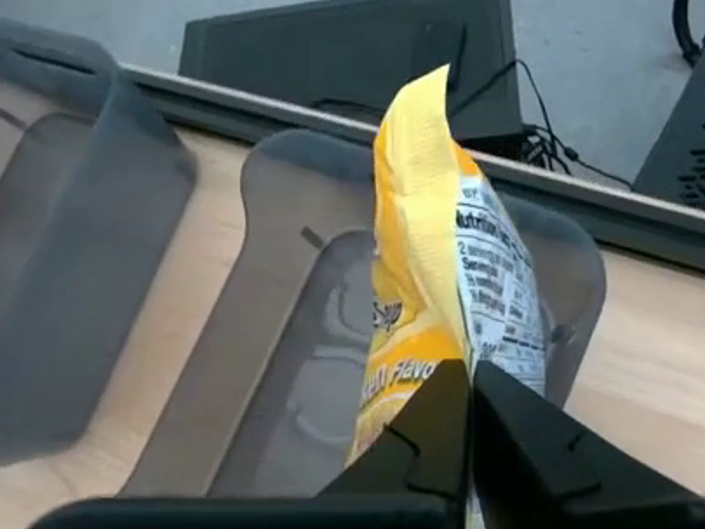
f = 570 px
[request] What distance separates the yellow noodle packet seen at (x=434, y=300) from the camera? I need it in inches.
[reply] approximately 4.5 in
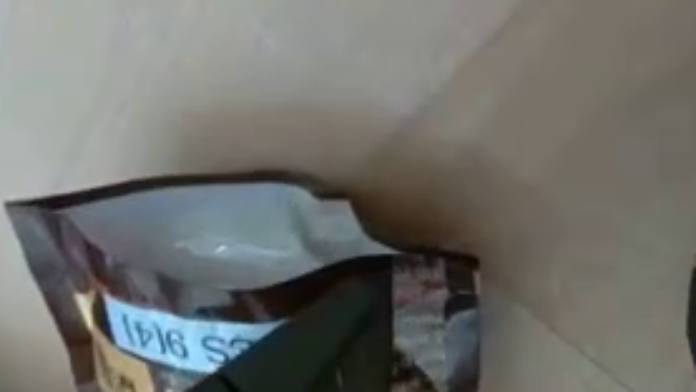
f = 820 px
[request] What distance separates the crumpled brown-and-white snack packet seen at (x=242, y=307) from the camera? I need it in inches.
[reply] approximately 4.1 in
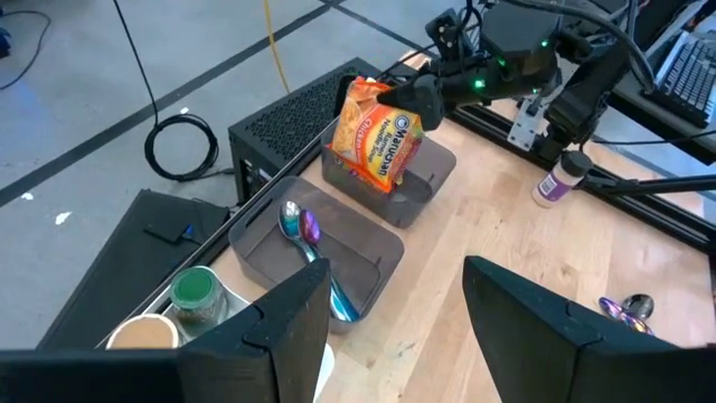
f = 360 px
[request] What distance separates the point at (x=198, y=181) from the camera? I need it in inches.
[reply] approximately 61.1 in
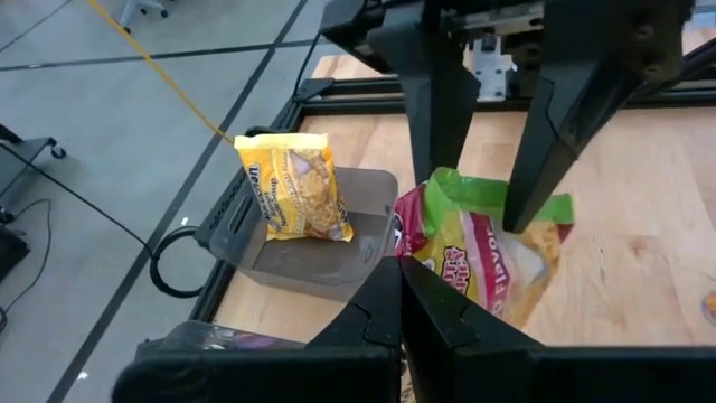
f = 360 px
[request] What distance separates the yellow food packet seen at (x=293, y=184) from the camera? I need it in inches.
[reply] approximately 16.4 in
